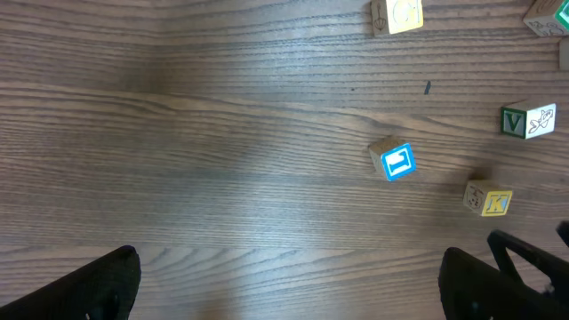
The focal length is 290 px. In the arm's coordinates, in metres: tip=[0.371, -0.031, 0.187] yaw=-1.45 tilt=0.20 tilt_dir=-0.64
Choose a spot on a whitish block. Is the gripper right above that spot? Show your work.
Whitish block: pixel (528, 116)
Going straight down, the gripper lands at: (257, 133)
Error right in the picture ≈ 0.261 m
Error up in the picture ≈ 0.020 m
Picture right, in the arm's axes = (cos(yaw), sin(yaw)) = (cos(-1.45), sin(-1.45)) = (0.121, -0.993)
Picture up, in the arm's axes = (-sin(yaw), cos(yaw)) = (0.993, 0.121)
Move = error right × picture right + error up × picture up = 0.261 × (0.121, -0.993) + 0.020 × (0.993, 0.121) = (0.051, -0.257) m
Target = tip + move = (0.371, -0.031) + (0.051, -0.257) = (0.422, -0.288) m
Length of the move = √(0.051² + (-0.257)²) = 0.262 m
Lined up (within 0.02 m)? 0.262 ≥ 0.02, so no
